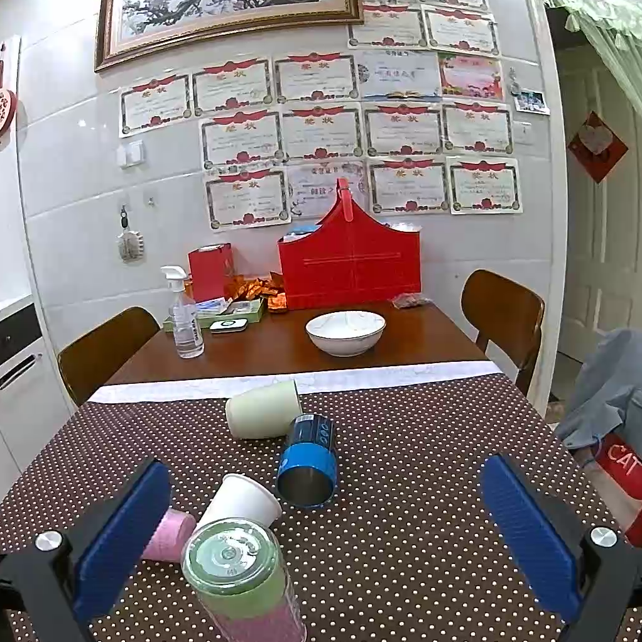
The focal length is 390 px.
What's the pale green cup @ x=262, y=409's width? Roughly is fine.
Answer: 0.07 m
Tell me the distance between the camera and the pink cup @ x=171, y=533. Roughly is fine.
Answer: 0.33 m
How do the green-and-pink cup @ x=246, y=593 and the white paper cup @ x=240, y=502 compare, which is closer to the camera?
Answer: The green-and-pink cup
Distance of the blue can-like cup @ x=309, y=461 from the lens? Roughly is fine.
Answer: 0.41 m
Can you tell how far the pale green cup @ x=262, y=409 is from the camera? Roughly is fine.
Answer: 0.53 m
